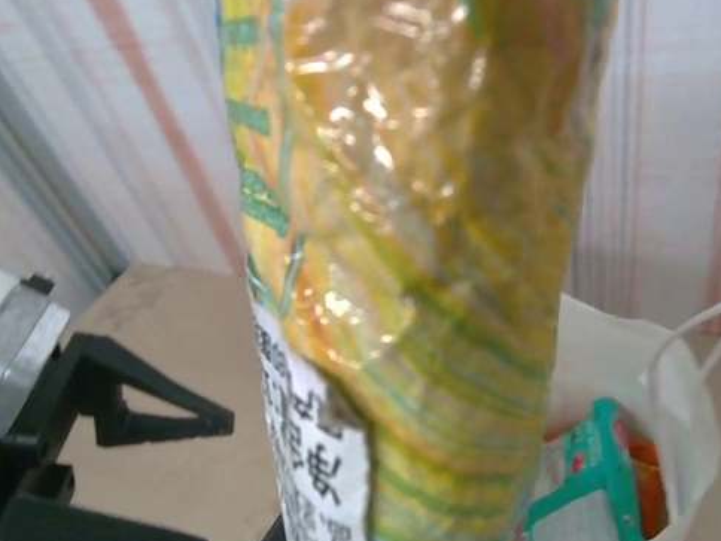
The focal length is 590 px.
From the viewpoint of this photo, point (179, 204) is 0.836 metres away.
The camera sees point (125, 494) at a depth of 0.633 metres.
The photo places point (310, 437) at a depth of 0.057 metres.
